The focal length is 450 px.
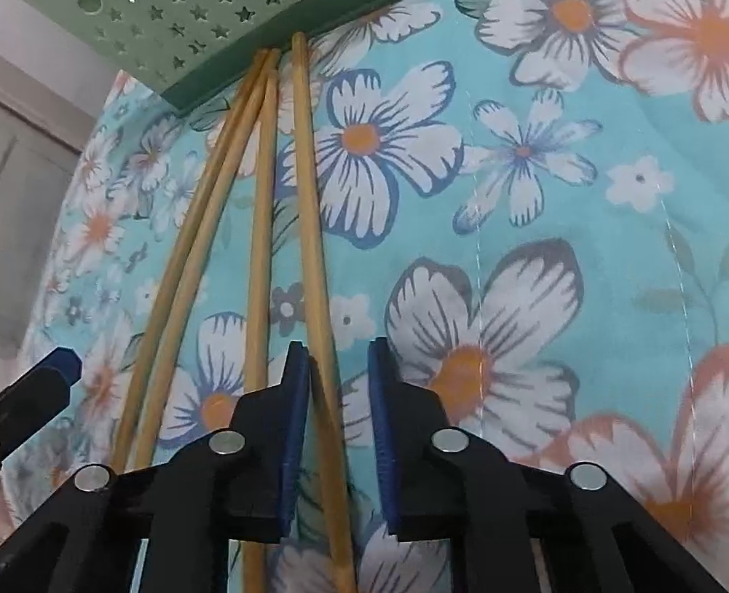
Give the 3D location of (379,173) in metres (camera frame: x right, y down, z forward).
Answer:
(0.005, -0.040, 0.141)

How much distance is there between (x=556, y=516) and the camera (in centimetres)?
6.9

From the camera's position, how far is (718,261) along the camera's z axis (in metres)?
0.078

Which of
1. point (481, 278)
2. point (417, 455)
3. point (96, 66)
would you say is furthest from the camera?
point (96, 66)

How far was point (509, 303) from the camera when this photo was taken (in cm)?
10.6

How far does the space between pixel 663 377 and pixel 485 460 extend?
0.043 meters

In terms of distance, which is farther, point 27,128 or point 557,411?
point 27,128

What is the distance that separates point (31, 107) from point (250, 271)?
1.696m

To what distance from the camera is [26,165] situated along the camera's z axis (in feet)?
4.140

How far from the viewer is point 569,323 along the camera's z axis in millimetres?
96

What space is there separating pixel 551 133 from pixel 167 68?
21.5 cm

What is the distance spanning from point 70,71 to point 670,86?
5.497 ft

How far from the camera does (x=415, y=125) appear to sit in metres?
0.139

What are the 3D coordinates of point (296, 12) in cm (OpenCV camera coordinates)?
(-3.2, -13.7, 18.5)

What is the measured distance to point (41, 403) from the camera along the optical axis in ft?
0.439

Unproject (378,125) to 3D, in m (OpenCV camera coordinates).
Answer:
(0.005, -0.059, 0.148)

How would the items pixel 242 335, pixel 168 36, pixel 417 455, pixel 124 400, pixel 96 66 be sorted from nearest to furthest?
pixel 417 455 < pixel 242 335 < pixel 124 400 < pixel 168 36 < pixel 96 66

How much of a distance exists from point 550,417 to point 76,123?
5.708 feet

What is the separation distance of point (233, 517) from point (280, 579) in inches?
2.55

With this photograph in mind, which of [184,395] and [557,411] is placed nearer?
[557,411]

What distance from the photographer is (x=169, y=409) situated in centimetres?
15.9

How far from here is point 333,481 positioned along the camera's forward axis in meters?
0.114

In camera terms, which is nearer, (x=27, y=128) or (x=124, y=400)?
(x=124, y=400)
